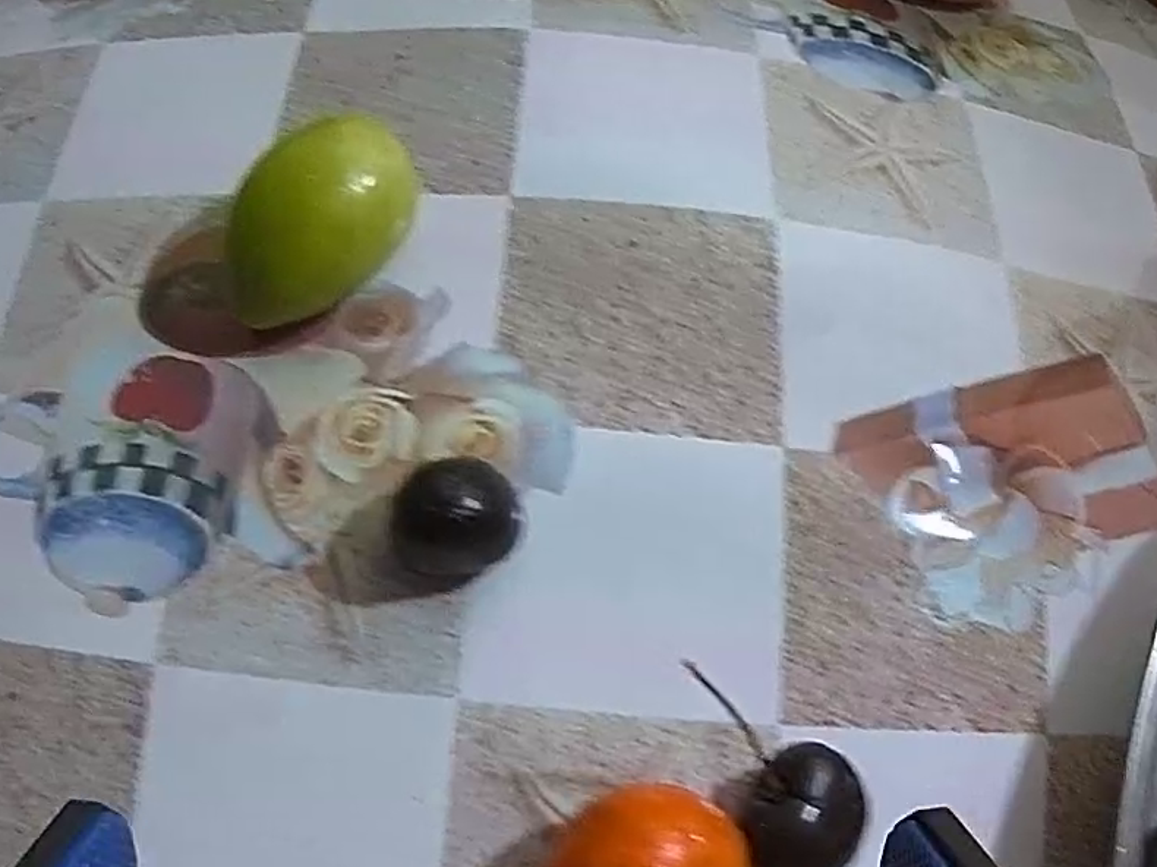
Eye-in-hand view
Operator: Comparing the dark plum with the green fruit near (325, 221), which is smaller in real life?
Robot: the dark plum
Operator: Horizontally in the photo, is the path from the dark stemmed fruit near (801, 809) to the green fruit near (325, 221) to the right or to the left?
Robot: left
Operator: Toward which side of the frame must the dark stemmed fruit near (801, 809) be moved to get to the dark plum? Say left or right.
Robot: left
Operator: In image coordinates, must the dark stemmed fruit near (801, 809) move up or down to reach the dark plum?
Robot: up
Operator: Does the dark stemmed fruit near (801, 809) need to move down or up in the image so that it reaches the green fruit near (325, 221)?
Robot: up
